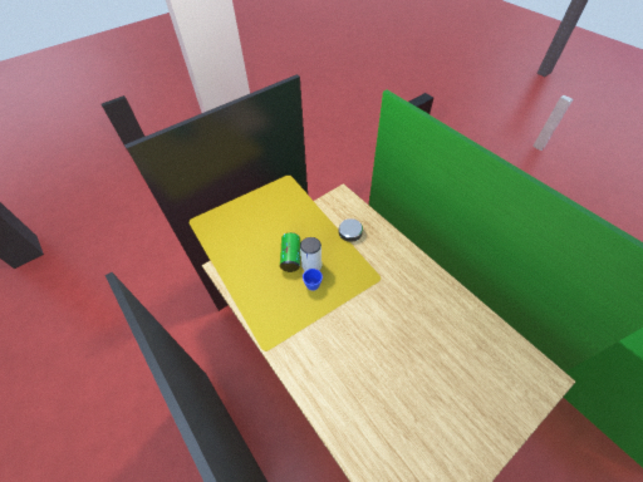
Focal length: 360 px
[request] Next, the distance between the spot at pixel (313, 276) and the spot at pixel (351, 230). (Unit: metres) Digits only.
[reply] 0.217
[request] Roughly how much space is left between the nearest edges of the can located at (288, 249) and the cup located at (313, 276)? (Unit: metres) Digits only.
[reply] 0.036
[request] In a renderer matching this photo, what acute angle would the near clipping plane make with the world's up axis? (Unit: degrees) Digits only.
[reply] 53
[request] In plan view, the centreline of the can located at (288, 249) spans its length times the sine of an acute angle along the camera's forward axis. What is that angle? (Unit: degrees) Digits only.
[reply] 89
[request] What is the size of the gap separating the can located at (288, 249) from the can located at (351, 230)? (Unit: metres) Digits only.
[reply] 0.139
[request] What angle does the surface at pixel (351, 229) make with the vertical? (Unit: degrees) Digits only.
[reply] 88
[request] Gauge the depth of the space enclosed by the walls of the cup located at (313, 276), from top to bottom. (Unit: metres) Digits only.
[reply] 0.043
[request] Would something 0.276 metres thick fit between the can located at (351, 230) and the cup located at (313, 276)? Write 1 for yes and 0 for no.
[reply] 0
